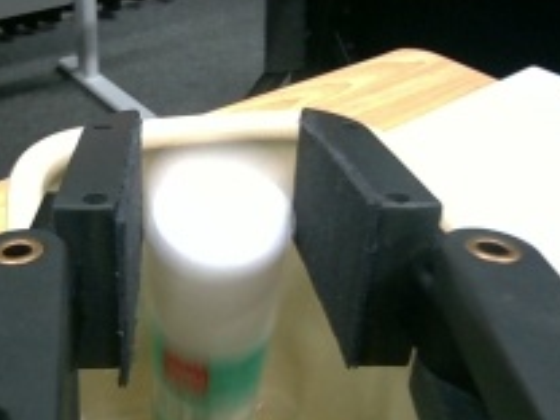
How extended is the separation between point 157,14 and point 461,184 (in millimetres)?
2045

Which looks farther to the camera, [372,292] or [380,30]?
[380,30]

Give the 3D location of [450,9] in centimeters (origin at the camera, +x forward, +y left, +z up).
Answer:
(127.5, -34.8, 41.9)

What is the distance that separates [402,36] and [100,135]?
1380 mm

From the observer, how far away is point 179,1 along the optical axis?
2295 mm

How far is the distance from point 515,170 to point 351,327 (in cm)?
28.3

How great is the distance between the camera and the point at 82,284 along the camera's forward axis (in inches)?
3.01

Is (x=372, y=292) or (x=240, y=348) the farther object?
(x=240, y=348)

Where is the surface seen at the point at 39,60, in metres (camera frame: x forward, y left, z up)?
(1.758, 0.769, 0.479)

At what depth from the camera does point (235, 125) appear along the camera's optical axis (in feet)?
0.399

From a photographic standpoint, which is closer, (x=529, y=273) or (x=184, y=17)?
(x=529, y=273)

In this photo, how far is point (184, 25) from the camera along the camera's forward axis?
6.896 feet

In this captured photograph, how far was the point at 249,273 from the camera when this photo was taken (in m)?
0.102

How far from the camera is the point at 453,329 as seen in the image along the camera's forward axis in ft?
0.233

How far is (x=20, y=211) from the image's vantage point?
8.9 cm

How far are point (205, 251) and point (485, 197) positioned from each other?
0.807 ft

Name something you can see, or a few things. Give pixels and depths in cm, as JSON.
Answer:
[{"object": "white-capped green glue stick", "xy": [214, 308], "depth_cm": 10.3}]

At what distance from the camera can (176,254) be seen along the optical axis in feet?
0.331
